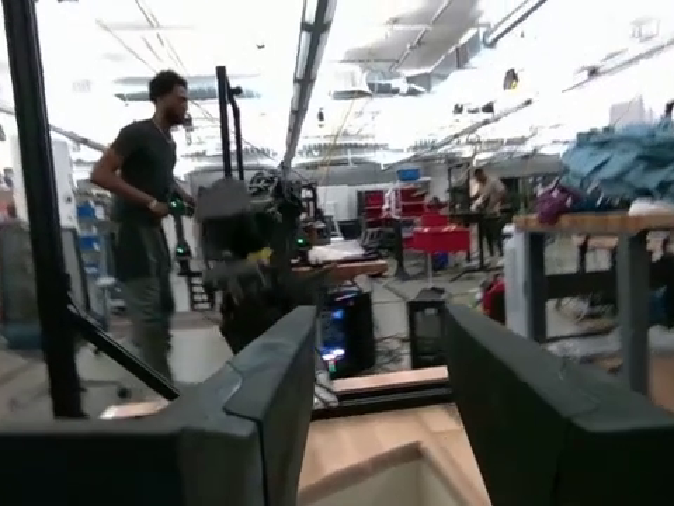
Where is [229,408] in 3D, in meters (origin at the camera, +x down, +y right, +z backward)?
(0.020, -0.014, -0.060)

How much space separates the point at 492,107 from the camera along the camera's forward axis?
611.4 cm

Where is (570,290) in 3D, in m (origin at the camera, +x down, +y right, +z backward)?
(0.178, 1.127, -2.181)

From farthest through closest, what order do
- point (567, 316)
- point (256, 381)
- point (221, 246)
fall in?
point (567, 316) > point (221, 246) > point (256, 381)

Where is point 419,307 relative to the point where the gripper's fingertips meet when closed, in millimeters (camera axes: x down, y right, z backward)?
(336, 530, -2888)

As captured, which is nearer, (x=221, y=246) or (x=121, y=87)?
(x=221, y=246)

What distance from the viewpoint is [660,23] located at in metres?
4.534

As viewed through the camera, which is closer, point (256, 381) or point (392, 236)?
point (256, 381)

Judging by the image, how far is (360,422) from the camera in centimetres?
77.7

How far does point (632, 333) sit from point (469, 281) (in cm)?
407.2

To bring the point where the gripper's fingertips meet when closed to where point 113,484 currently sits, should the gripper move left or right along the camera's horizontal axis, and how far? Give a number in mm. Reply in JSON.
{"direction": "left", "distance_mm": 27}

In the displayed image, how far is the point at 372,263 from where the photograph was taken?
2579 mm

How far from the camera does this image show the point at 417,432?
0.728 m

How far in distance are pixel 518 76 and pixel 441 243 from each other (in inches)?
105.12

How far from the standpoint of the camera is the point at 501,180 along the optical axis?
5.998 meters

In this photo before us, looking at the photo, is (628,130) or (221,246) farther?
(628,130)

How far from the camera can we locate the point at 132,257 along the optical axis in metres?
2.393

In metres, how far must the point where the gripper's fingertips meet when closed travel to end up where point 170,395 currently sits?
0.759

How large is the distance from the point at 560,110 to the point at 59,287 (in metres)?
6.236

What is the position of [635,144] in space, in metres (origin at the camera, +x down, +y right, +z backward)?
(-0.412, 1.128, -1.703)

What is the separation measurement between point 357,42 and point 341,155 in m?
1.375

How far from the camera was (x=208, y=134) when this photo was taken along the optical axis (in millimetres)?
5213

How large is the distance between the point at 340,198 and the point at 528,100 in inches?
110.06

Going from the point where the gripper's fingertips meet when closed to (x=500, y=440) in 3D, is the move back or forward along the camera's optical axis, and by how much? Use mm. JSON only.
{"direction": "back", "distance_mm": 31}

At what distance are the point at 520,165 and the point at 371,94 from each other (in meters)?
2.178

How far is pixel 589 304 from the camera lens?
240.9 centimetres

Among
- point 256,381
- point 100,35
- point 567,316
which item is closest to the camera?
point 256,381
